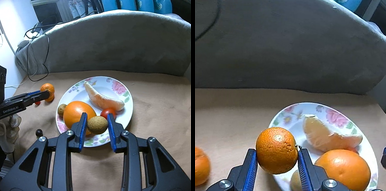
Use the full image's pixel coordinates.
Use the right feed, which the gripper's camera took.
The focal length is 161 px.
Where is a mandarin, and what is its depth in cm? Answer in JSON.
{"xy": [276, 150], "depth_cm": 10.8}
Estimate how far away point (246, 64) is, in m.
0.240
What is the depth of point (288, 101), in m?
0.293
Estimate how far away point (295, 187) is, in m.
0.149
